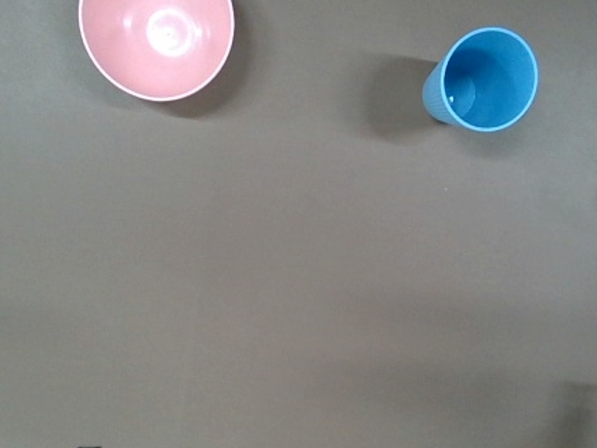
the spot at pixel (339, 295) camera distance: 22.9 in
the spot at pixel (482, 60) camera distance: 20.1 in
camera-to-spot at pixel (481, 235) distance: 22.9 in
point-to-point distance the spot at pixel (466, 437)–the spot at pixel (138, 386): 15.1 in
viewer distance to the spot at pixel (138, 386): 22.9 in
the spot at pixel (466, 437) depth from viewpoint: 24.1 in
camera-to-spot at pixel (554, 132) distance: 22.5 in
